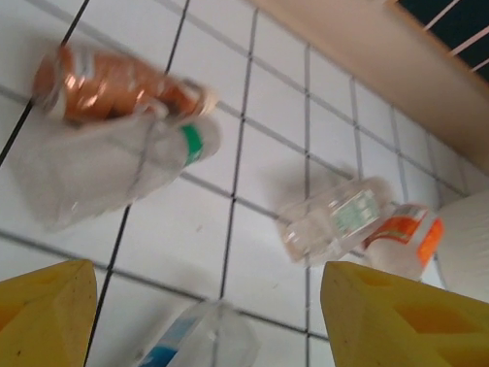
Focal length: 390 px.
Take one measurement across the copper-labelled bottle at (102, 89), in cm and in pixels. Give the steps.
Real span ~ 15.4 cm
Edges: (34, 75), (208, 112)
Span in pixels = sqrt((208 - 34)**2 + (112 - 75)**2) = 178 px
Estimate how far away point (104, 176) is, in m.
0.244
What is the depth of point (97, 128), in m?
0.256
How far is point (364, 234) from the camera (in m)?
0.374
